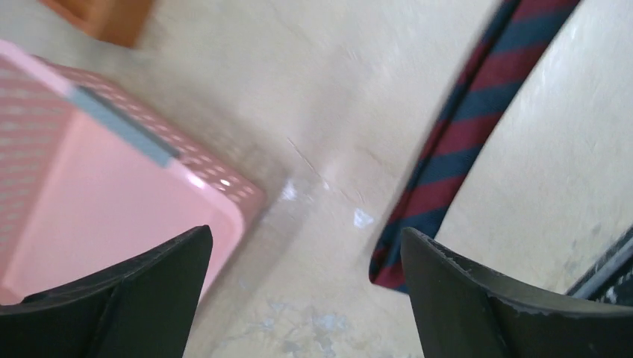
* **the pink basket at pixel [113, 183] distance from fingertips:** 252 mm
